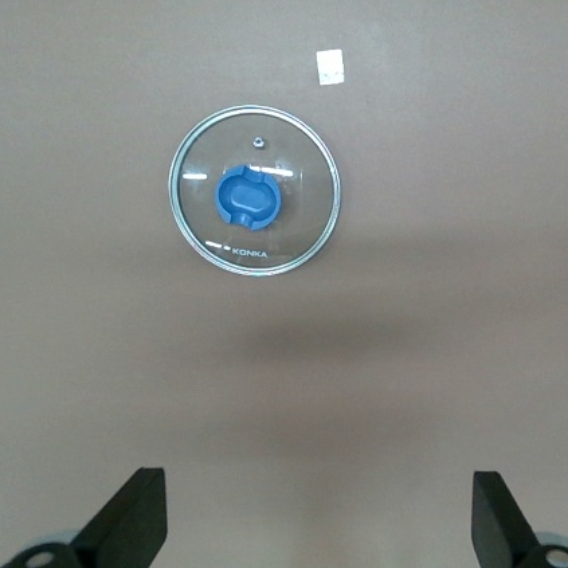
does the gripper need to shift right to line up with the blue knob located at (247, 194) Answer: No
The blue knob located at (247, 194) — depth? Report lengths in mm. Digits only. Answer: 495
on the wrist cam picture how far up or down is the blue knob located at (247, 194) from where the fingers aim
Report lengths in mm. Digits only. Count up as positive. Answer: 118
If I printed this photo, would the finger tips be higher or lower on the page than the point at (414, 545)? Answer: Higher
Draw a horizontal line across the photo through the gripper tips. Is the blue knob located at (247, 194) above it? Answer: Yes
